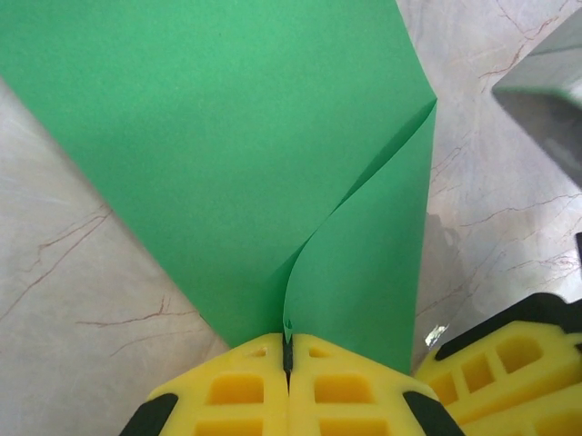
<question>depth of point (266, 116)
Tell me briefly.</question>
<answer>8.9 cm, roughly.</answer>
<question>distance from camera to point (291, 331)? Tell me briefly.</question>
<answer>9.2 cm, roughly.</answer>
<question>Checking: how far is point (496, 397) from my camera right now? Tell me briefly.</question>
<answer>About 8.5 cm from the camera.</answer>
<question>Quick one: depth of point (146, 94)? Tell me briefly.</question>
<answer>About 7.6 cm from the camera.</answer>
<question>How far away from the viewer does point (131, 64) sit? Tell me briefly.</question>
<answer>About 7.5 cm.</answer>
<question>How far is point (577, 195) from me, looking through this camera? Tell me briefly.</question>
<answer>I'd say 16.0 cm.</answer>
